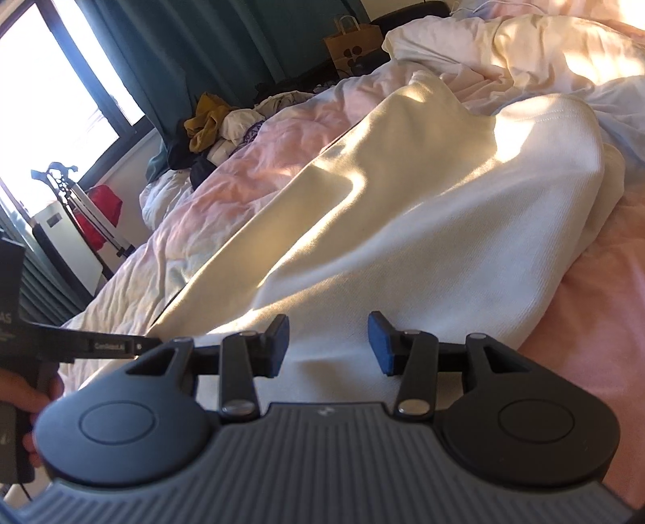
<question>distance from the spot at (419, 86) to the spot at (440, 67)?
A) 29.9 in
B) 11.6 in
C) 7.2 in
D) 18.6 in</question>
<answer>B</answer>
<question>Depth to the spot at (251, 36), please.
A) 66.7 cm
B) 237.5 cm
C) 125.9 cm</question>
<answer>C</answer>
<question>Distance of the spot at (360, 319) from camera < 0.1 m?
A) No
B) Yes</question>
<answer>A</answer>
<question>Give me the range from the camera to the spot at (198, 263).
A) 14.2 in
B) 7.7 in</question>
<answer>A</answer>
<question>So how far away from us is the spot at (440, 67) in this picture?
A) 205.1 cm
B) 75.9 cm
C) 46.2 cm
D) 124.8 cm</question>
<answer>C</answer>
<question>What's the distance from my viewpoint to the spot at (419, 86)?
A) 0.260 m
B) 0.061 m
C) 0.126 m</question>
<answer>A</answer>
